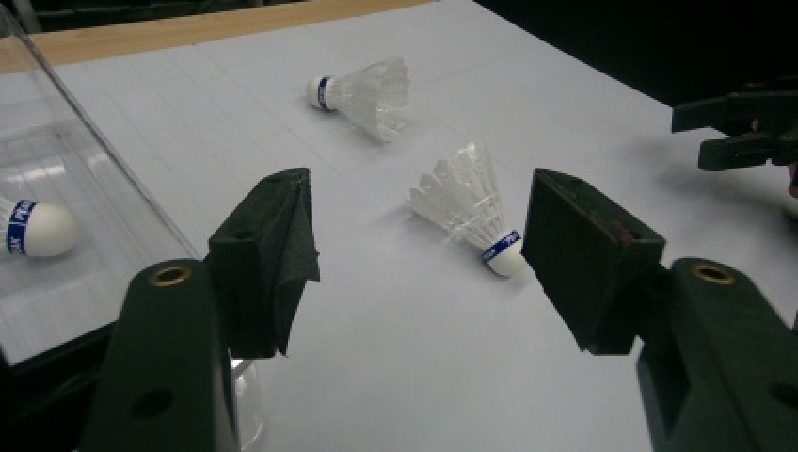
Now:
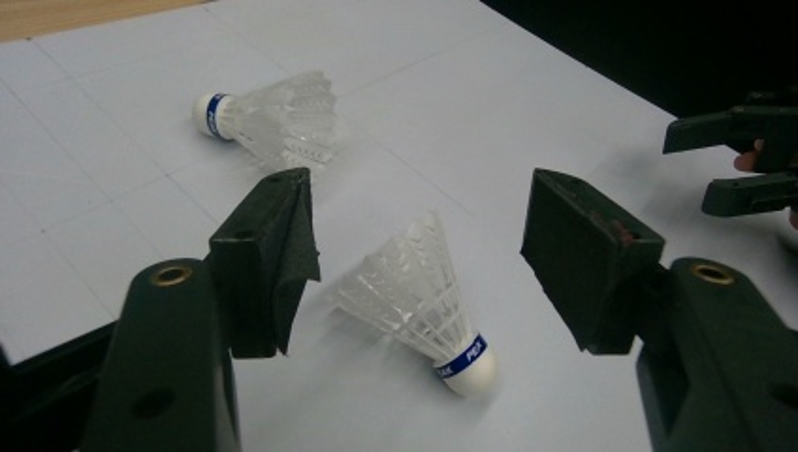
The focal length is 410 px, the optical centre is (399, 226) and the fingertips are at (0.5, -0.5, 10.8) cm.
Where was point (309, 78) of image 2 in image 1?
[392, 64]
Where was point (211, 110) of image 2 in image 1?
[322, 86]
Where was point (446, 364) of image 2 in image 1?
[491, 247]
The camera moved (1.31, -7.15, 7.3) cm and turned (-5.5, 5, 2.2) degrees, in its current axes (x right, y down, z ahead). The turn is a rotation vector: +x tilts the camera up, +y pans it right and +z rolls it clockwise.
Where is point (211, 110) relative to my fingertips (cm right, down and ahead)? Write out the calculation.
Match in image 1: (322, 86)
Lens distortion: small
Without the rotation = (322, 86) rotated by (5.5, -5, -2.2) degrees = (274, 41)
Parallax in y = 41 - 110 = -69 px
Pixels from centre = 41 - 226 = -185 px
Depth = (focal length * move down - pixels from centre * move ahead) / parallax = (410 * (-7.15) - (-185) * 7.3) / (-69) = (-2931.5 - (-1350.5)) / (-69) = -1581 / (-69) = 22.9 cm
Right of the camera ~ -10.6 cm
Down from the camera ~ -6.6 cm
Offset = (right, down, depth) - fingertips = (-10.6, -6.6, 22.9) - (0.5, -0.5, 10.8) = (-11.1, -6.1, 12.1) cm
Between the fingers? no
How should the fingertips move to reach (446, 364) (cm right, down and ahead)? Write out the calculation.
Match in image 1: (491, 247)
Lens distortion: small
Without the rotation = (491, 247) rotated by (5.5, -5, -2.2) degrees = (454, 205)
Parallax in y = 205 - 364 = -159 px
Pixels from centre = 205 - 226 = -21 px
Depth = (focal length * move down - pixels from centre * move ahead) / parallax = (410 * (-7.15) - (-21) * 7.3) / (-159) = (-2931.5 - (-153.3)) / (-159) = -2778.2 / (-159) = 17.5 cm
Right of the camera = (x - centre x) * depth / focal length = (446 - 399) * 17.5 / 410 = 2.0 cm
Down from the camera = (y - centre y) * depth / focal length = (364 - 226) * 17.5 / 410 = 5.9 cm
Offset = (right, down, depth) - fingertips = (2.0, 5.9, 17.5) - (0.5, -0.5, 10.8) = (1.5, 6.4, 6.7) cm
Between the fingers? no
